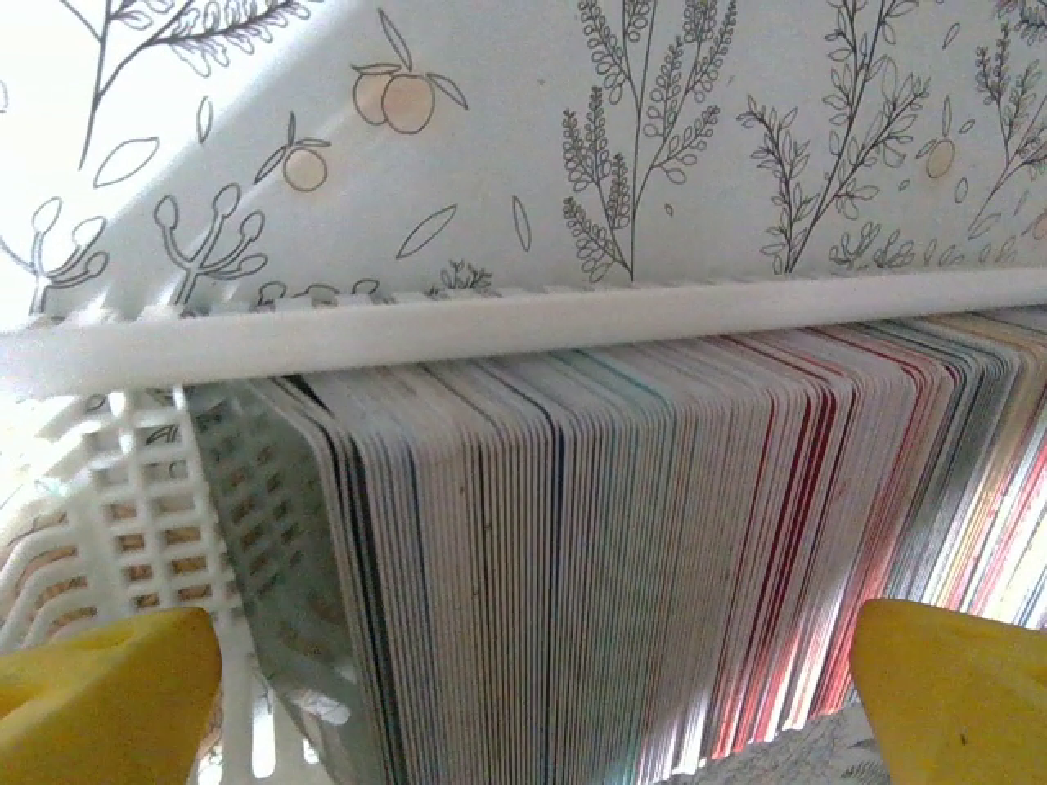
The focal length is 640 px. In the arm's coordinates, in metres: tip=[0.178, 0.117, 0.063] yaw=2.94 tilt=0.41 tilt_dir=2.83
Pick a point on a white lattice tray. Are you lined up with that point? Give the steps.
White lattice tray: at (131, 507)
Where the gripper would land: (536, 635)
Gap right in the picture ≈ -0.055 m
Gap up in the picture ≈ 0.008 m
Picture right, in the arm's axes = (cos(yaw), sin(yaw)) = (cos(2.94), sin(2.94)) = (-0.980, 0.200)
Picture up, in the arm's axes = (-sin(yaw), cos(yaw)) = (-0.200, -0.980)
Move = gap right × picture right + gap up × picture up = -0.055 × (-0.980, 0.200) + 0.008 × (-0.200, -0.980) = (0.052, -0.019) m
Target = tip + move = (0.178, 0.117) + (0.052, -0.019) = (0.230, 0.098) m
Distance to move = √(0.052² + (-0.019)²) = 0.055 m
Lined up (within 0.02 m)? 0.055 ≥ 0.02, so no
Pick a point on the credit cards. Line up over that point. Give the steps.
Credit cards: at (622, 556)
Where the gripper would land: (536, 635)
Gap right in the picture ≈ 0.013 m
Gap up in the picture ≈ 0.013 m
Picture right, in the arm's axes = (cos(yaw), sin(yaw)) = (cos(2.94), sin(2.94)) = (-0.980, 0.200)
Picture up, in the arm's axes = (-sin(yaw), cos(yaw)) = (-0.200, -0.980)
Move = gap right × picture right + gap up × picture up = 0.013 × (-0.980, 0.200) + 0.013 × (-0.200, -0.980) = (-0.015, -0.010) m
Target = tip + move = (0.178, 0.117) + (-0.015, -0.010) = (0.163, 0.107) m
Distance to move = √((-0.015)² + (-0.010)²) = 0.018 m
Lined up before moving (within 0.02 m)? 0.018 < 0.02, so yes
